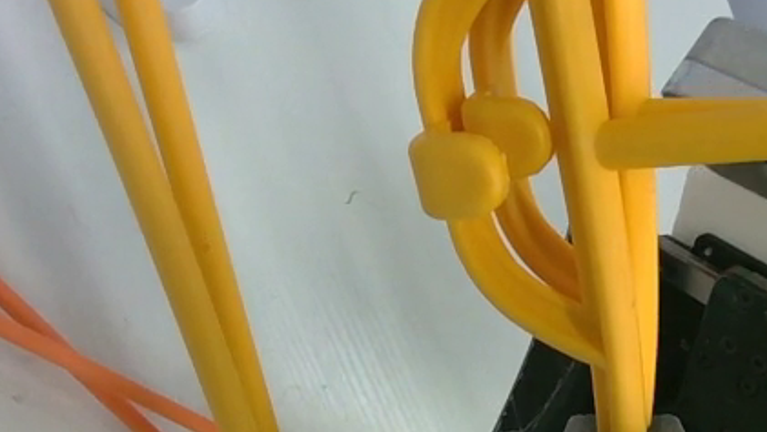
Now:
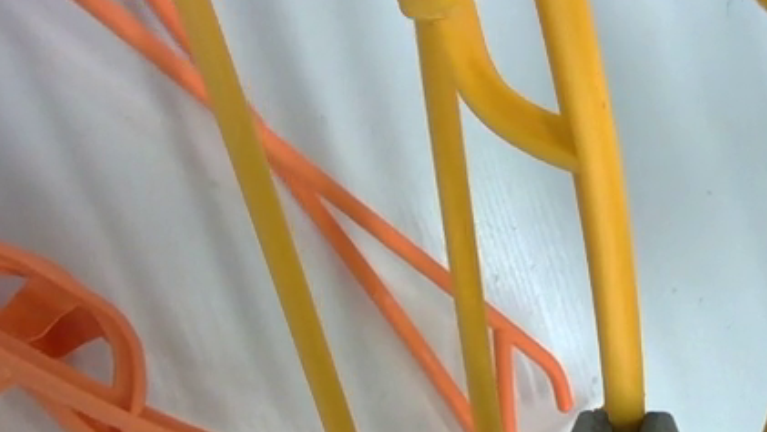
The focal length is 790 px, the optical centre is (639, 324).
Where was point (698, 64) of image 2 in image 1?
hidden
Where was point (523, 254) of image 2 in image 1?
[332, 412]
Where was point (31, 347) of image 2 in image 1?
out of view
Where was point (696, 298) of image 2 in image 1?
hidden
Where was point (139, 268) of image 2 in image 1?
out of view
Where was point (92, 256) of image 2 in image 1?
out of view
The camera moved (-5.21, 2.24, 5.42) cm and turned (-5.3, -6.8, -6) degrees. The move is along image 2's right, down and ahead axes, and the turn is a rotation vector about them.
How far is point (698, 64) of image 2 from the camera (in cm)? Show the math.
Same point in image 1: hidden, so can't triangulate
Estimated depth ≈ 42.0 cm
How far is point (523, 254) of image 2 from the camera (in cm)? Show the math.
Same point in image 1: (332, 412)
Lens distortion: small
With the camera's turn undone = (332, 412) rotated by (5.3, 6.8, 6) degrees = (433, 310)
Shift in x = 433 - 523 = -90 px
Pixels from centre = 433 - 639 = -206 px
Depth = (focal length * move right - pixels from centre * move ahead) / shift = (790 * (-5.21) - (-206) * 5.42) / (-90) = (-4115.9 - (-1116.52)) / (-90) = -2999.38 / (-90) = 33.3 cm
